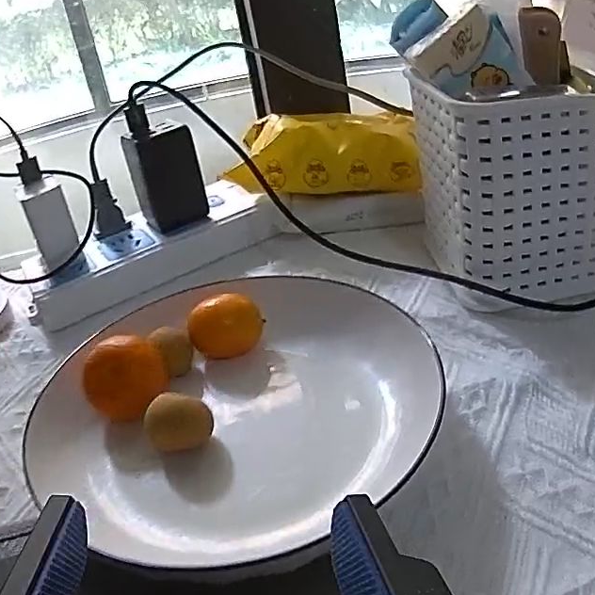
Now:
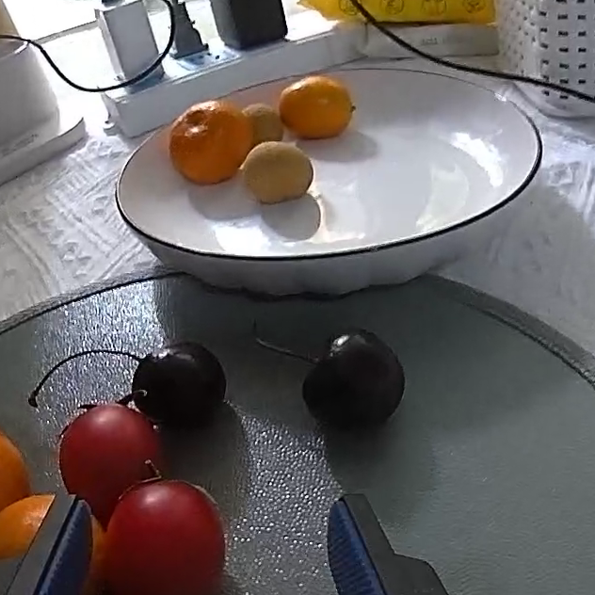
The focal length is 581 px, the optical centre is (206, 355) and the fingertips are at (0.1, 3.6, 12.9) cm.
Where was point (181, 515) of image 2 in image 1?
out of view
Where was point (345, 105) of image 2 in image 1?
[254, 322]
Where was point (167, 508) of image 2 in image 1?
out of view
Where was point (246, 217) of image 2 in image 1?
[149, 471]
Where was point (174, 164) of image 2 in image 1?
[85, 395]
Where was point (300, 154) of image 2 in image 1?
[199, 405]
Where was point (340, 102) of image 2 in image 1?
[248, 320]
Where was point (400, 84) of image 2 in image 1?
[312, 297]
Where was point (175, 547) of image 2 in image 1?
out of view
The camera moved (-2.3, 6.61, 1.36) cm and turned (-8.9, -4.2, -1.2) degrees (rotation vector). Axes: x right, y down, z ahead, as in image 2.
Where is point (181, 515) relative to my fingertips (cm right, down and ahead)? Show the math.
Match in image 1: out of view, so can't triangulate
Depth ≈ 12.5 cm
Right of the camera ≈ -0.6 cm
Down from the camera ≈ 3.6 cm
Offset = (right, down, depth) - fingertips = (-0.6, 3.6, 12.5) - (0.1, 3.6, 12.9) = (-0.7, 0.0, -0.4) cm
If I closed now, would that point be between the fingertips? yes
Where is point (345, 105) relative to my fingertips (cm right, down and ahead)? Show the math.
Match in image 1: (254, 322)
Lens distortion: too large to triangulate
Depth ≈ 26.1 cm
Right of the camera ≈ 6.8 cm
Down from the camera ≈ -12.2 cm
Offset = (right, down, depth) - fingertips = (6.8, -12.2, 26.1) - (0.1, 3.6, 12.9) = (6.7, -15.8, 13.2) cm
If I closed now, would that point be between the fingertips? no
